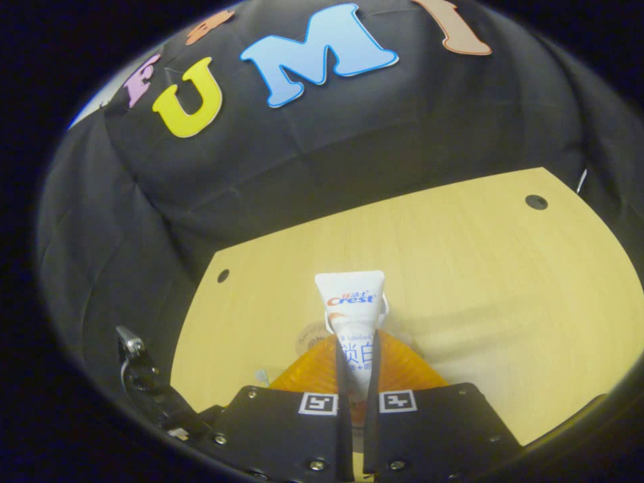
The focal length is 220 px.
<question>If I'm looking through this camera, how far away is the spot at (441, 93) (m)?</question>
<answer>Approximately 0.337 meters.</answer>
<question>How much is the distance from the spot at (429, 162) to the spot at (441, 93) (m)?</question>
<answer>Approximately 0.222 meters.</answer>
<question>distance from camera to the spot at (386, 274) (m)?</question>
<answer>Approximately 0.376 meters.</answer>
<question>Has the spot at (215, 149) got more than 1.2 meters of space between it and the camera?</question>
<answer>No.</answer>
<question>Distance between the spot at (443, 209) and the spot at (386, 274) please
(Unit: m)</question>
<answer>Approximately 0.224 meters.</answer>
<question>how far away is the spot at (429, 162) from the camera in this shot
(Unit: m)</question>
<answer>Approximately 0.485 meters.</answer>
